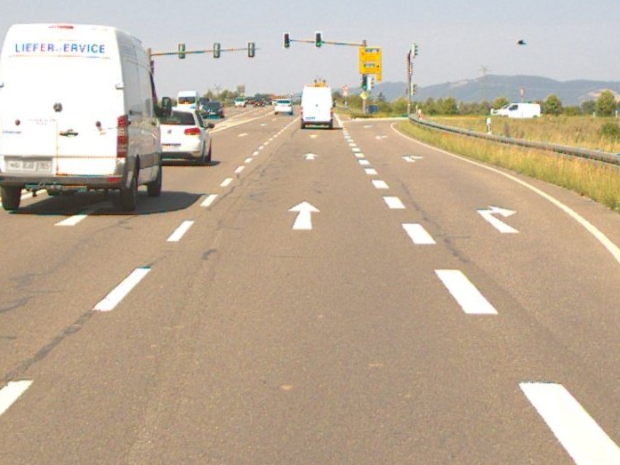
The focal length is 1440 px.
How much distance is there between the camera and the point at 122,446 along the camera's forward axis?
6703 mm

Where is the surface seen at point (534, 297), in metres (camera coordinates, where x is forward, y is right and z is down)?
(11.98, 1.87, 0.51)

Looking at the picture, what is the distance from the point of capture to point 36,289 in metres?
12.2

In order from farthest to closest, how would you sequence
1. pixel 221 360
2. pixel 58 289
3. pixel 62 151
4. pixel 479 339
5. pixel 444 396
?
pixel 62 151 → pixel 58 289 → pixel 479 339 → pixel 221 360 → pixel 444 396

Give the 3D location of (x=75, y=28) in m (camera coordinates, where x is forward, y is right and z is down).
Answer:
(19.93, -3.25, -2.68)

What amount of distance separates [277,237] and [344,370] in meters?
8.69

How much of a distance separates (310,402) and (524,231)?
10979mm

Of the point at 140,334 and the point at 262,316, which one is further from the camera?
the point at 262,316

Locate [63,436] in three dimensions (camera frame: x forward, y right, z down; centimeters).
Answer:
(690, -115, 91)

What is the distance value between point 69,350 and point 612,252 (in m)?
8.18

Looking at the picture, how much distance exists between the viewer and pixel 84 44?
65.3 feet

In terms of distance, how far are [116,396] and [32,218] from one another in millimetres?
12329

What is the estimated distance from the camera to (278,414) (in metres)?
7.34

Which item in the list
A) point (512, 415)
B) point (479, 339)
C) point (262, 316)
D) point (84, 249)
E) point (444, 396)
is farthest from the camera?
point (84, 249)

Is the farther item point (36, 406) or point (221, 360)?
point (221, 360)

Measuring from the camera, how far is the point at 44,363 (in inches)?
344

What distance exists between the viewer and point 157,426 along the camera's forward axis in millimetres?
7066

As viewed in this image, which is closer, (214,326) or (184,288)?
(214,326)

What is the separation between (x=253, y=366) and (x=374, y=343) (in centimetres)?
133

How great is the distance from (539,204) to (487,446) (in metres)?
17.4

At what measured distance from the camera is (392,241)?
669 inches

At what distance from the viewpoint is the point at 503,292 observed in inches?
486

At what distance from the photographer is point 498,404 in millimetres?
7620
